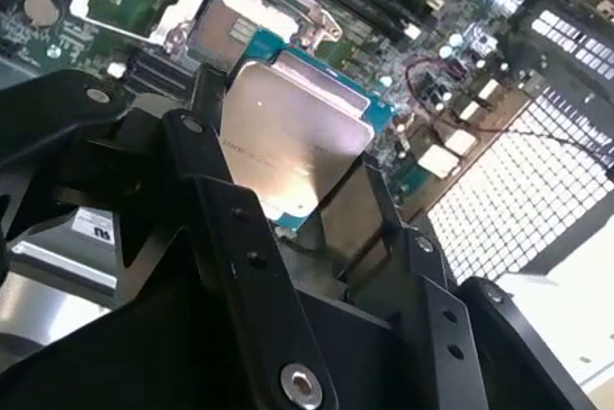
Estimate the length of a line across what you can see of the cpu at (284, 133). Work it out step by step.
Physical size ≈ 3.9 cm
Opposite edges: (225, 97), (348, 172)
Size in pixels = sqrt((348 - 225)^2 + (172 - 97)^2) = 144 px
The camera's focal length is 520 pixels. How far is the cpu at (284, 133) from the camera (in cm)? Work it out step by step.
Distance = focal length * physical size / size in pixels = 520 * 3.9 / 144 = 14.1 cm
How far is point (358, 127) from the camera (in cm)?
13.7
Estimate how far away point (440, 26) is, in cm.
32.4
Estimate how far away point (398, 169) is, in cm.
37.9
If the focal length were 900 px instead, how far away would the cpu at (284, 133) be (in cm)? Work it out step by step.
Distance = focal length * physical size / size in pixels = 900 * 3.9 / 144 = 24.4 cm
